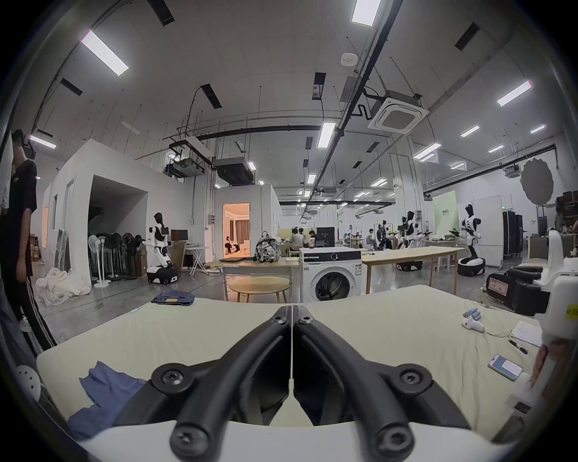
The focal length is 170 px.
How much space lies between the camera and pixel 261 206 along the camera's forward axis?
6.597m

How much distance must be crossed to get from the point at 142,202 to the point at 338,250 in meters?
5.334

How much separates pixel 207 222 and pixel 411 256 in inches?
247.51

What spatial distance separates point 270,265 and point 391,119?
3574 mm

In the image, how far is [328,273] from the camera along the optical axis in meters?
1.585

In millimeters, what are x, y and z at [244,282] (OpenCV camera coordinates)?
(-557, 637, 2018)

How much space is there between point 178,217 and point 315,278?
18.438 feet

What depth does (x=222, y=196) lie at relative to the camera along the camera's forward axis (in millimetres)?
6592

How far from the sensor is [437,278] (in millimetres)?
2596

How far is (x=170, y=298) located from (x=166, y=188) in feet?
17.308

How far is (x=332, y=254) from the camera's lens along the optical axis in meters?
1.571

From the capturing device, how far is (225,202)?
6585 millimetres

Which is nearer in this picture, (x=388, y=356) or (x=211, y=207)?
(x=388, y=356)

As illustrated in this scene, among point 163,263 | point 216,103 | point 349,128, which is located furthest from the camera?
point 349,128

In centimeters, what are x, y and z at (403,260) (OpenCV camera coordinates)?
(123.1, 30.8, 157.1)

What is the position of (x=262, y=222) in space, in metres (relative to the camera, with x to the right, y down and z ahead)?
(-1.052, -0.340, 6.561)

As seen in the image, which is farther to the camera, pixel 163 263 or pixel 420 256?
pixel 163 263

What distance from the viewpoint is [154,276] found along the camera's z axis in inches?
110.72

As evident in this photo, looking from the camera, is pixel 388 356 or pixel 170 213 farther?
pixel 170 213

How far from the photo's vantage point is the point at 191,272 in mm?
3932

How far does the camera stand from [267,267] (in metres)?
1.625

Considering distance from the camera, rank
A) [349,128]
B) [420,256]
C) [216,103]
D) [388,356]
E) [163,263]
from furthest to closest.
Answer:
[349,128]
[216,103]
[163,263]
[420,256]
[388,356]

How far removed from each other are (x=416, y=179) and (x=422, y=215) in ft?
5.011
